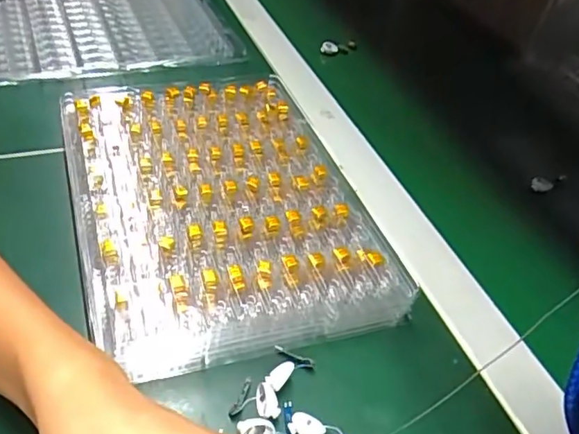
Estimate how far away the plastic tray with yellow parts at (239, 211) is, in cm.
39.1
